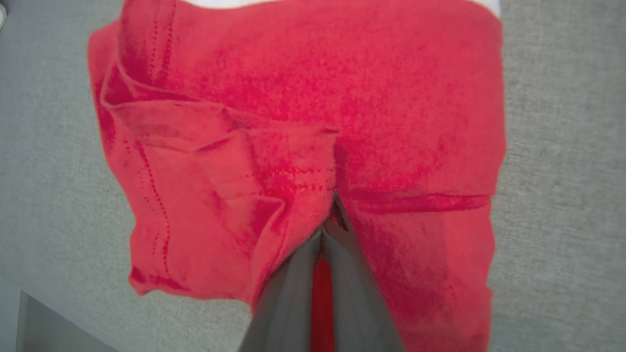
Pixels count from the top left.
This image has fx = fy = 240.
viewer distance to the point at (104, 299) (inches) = 6.9
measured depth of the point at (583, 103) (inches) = 4.0
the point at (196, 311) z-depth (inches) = 5.9
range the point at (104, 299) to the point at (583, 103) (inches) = 12.4
